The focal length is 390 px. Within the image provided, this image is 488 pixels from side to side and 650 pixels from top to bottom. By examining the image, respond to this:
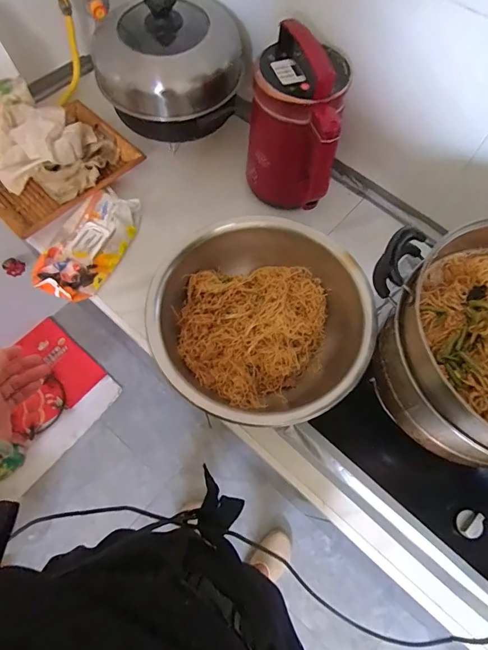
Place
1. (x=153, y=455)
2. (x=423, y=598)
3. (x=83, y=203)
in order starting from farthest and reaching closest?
(x=153, y=455) > (x=83, y=203) > (x=423, y=598)

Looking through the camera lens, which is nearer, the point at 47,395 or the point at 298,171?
the point at 298,171

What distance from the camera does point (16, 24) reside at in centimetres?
87.1

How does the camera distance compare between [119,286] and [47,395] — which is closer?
[119,286]

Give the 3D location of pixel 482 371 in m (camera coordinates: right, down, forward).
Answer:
(0.275, 0.054, 0.454)

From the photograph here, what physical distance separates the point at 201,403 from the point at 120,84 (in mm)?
638

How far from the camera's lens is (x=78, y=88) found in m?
1.007

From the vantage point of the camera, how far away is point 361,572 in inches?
50.80

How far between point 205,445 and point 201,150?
102.2 centimetres

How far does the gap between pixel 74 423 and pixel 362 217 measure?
1.221 meters

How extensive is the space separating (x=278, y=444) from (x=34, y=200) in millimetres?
744

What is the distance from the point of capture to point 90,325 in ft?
5.388

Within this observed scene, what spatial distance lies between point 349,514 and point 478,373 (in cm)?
32.6

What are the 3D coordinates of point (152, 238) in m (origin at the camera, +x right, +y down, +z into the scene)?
(-0.199, -0.190, 0.862)

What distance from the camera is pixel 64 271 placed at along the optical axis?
77.9 cm

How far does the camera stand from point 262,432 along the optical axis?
0.688 meters

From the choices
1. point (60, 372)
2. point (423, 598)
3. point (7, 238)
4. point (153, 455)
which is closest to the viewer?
point (423, 598)

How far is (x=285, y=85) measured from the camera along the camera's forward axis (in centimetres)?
65.1

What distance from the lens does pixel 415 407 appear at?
53.3cm

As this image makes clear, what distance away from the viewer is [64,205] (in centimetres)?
86.4

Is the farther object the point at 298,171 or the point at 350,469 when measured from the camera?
the point at 298,171

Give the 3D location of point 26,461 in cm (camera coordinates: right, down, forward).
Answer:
(-76.9, 48.2, 138.9)

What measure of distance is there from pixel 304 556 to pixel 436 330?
1.142m
